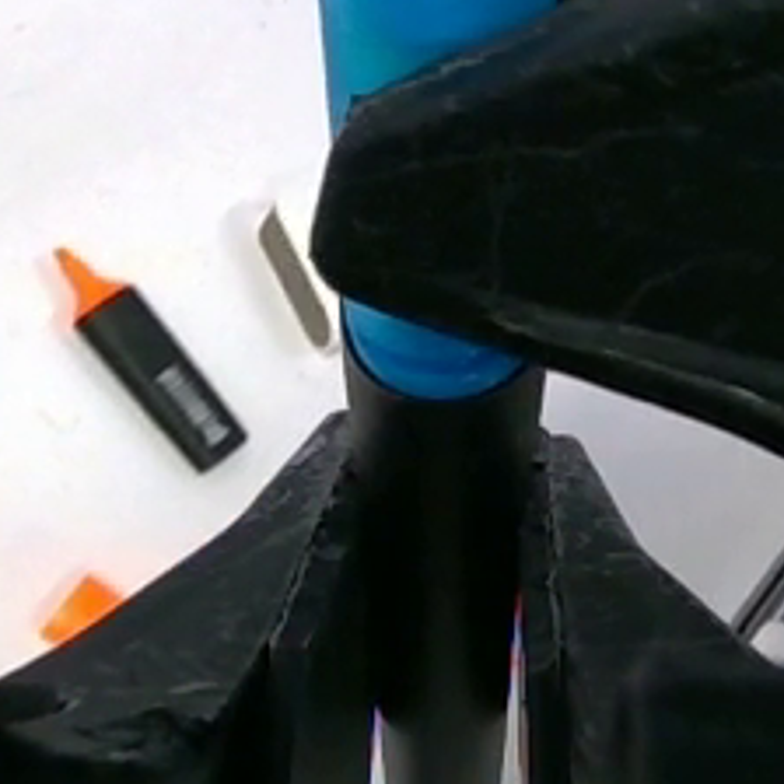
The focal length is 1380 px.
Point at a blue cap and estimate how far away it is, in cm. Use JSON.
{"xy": [432, 1], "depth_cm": 8.6}
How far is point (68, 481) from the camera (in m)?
0.49
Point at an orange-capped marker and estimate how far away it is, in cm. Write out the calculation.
Position in the image: (148, 369)
Opposite edges: (55, 252), (229, 453)
Apparent span = sqrt((229 - 55)^2 + (453 - 252)^2) = 266 px
Actual span ≈ 10.1 cm
Depth = focal length * actual span / apparent span = 1380 * 10.1 / 266 = 52.4 cm
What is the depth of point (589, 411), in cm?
59.5
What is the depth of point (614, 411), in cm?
60.0
